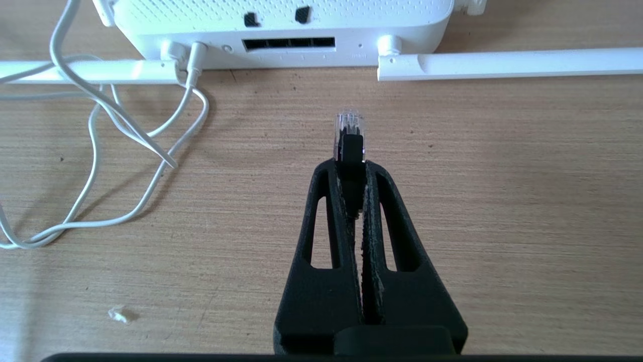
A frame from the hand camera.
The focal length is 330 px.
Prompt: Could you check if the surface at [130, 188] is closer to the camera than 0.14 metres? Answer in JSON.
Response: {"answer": false}

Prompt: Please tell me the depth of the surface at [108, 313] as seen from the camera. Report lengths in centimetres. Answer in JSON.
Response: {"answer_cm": 16.9}

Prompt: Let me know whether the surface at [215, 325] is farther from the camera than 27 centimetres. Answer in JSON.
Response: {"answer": false}

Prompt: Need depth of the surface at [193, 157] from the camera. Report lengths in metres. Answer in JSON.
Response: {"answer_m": 0.197}

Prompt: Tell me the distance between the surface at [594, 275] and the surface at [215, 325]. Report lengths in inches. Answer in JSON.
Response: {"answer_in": 7.2}

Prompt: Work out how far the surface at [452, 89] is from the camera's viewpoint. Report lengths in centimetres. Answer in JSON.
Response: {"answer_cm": 19.6}

